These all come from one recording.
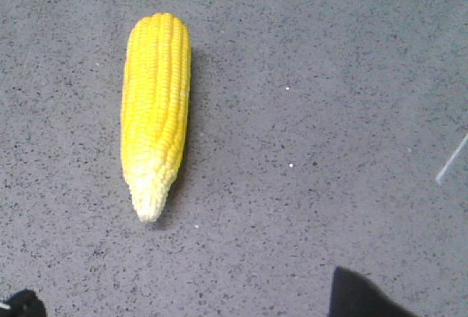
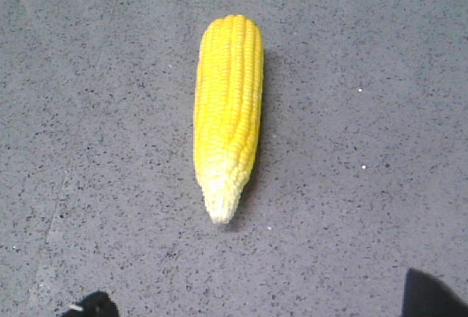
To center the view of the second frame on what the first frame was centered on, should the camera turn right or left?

right

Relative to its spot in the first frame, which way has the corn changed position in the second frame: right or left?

right

